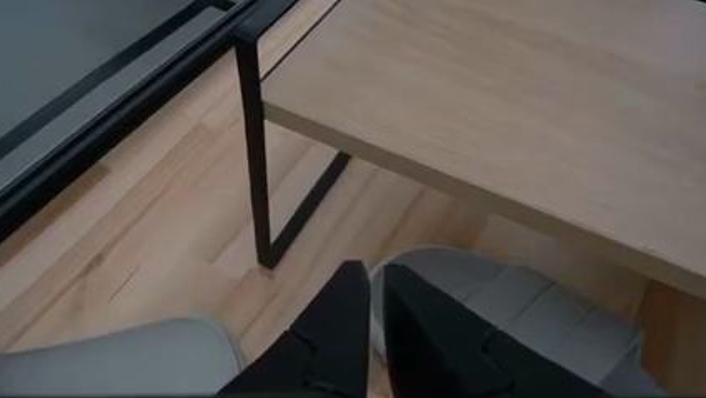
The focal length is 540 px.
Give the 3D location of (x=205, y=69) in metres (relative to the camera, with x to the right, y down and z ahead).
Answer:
(-0.135, -0.119, 0.486)

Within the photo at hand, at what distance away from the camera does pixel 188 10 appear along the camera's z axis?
2138mm

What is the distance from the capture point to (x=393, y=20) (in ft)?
0.956

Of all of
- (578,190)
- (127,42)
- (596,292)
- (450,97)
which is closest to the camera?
(578,190)

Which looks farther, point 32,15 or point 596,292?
point 32,15

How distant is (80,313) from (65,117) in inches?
63.43

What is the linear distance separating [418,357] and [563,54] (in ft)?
0.801

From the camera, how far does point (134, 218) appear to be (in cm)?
37.8

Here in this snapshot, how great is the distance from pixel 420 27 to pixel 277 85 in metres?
0.088

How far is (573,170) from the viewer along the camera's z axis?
22.9cm

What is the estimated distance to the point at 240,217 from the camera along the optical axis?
385mm

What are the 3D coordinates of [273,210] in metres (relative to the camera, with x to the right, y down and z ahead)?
(-0.058, 0.008, 0.389)

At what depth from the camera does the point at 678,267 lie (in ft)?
0.667

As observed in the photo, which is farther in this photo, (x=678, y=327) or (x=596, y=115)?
(x=678, y=327)

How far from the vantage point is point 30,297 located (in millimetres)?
333

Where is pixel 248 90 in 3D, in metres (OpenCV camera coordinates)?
(-0.048, -0.049, 0.243)

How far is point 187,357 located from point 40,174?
7.67 inches

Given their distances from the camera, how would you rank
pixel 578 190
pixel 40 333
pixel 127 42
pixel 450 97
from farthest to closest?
pixel 127 42 → pixel 40 333 → pixel 450 97 → pixel 578 190

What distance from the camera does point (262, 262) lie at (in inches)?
14.04

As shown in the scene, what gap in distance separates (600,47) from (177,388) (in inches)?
11.16

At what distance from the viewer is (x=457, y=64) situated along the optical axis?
10.63 inches

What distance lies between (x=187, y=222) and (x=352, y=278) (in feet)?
1.005
